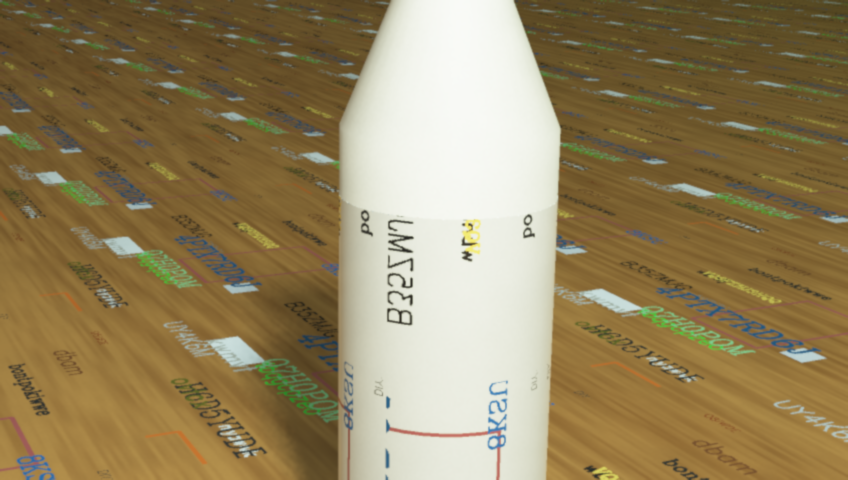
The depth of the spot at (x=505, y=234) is 12.5 in.
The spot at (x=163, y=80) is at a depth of 47.2 in.
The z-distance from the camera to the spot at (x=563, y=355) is 20.7 in.
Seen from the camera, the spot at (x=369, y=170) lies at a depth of 12.5 in.
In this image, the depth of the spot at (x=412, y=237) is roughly 12.4 in.
